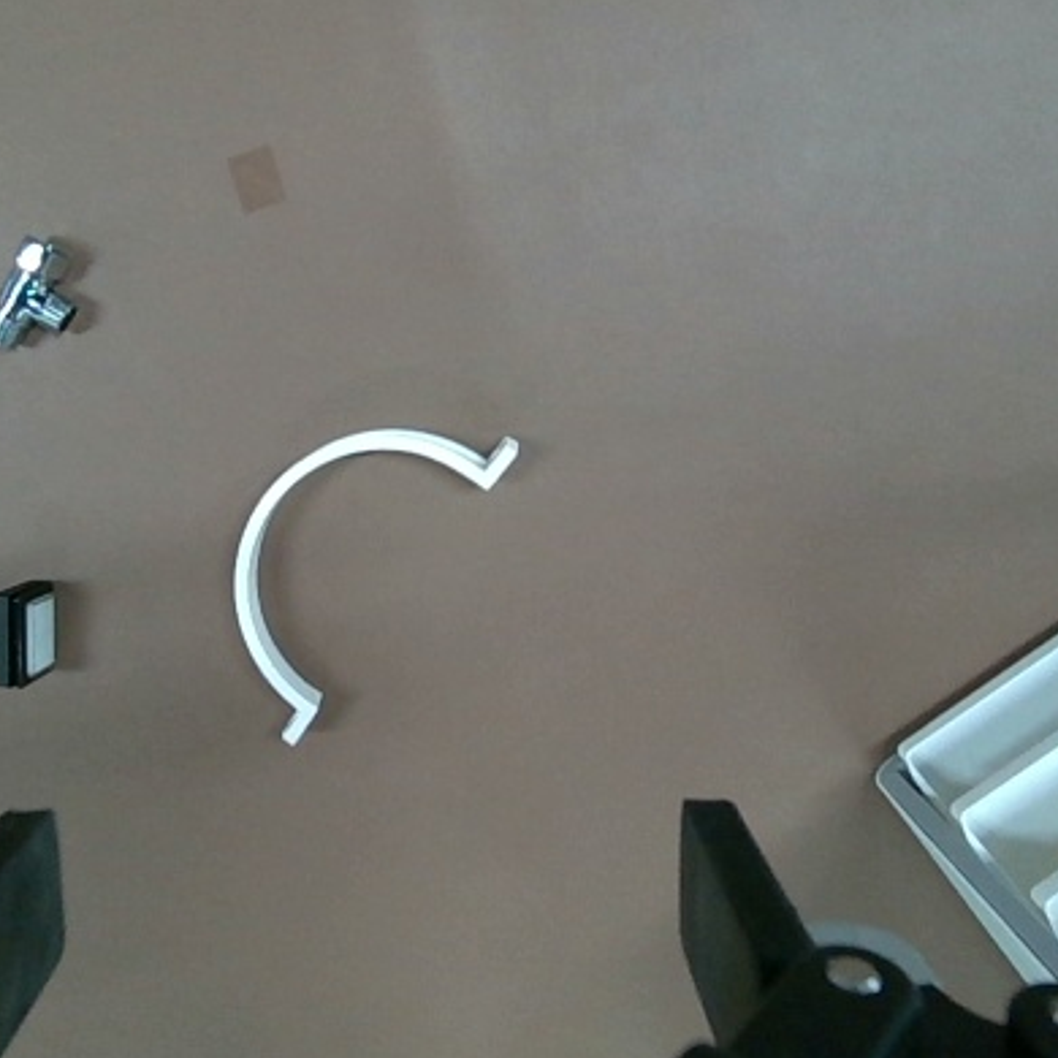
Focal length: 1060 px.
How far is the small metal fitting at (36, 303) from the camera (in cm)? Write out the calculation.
Actual size ≈ 5.2 cm
Endpoints: (21, 339), (61, 250)
Size in pixels = √((61 - 21)² + (339 - 250)²) = 98 px
Distance = focal length × actual size / size in pixels = 1060 × 5.2 / 98 = 56.2 cm
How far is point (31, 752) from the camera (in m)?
0.58
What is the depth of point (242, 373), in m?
0.56
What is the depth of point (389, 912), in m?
0.58
